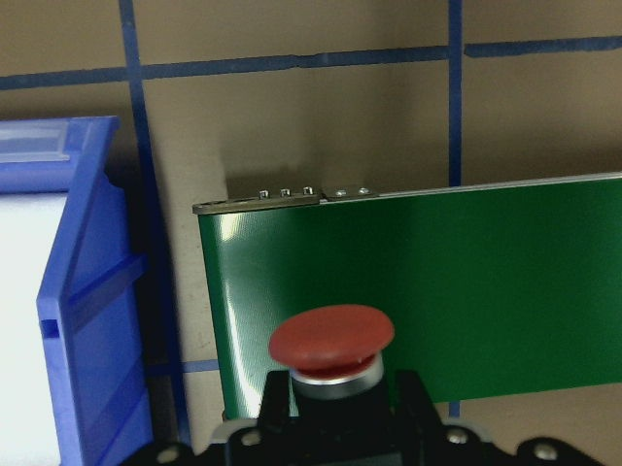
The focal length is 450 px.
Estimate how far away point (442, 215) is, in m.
0.30
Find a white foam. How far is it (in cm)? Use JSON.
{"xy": [29, 216], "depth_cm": 32.9}
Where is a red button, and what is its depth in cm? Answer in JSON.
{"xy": [327, 339], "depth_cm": 14.5}
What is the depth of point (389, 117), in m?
0.35
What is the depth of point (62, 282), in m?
0.23
